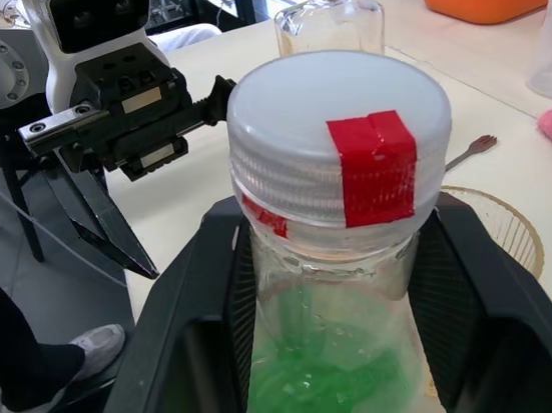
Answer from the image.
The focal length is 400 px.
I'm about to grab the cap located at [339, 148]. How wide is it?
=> My estimate is 34 mm.
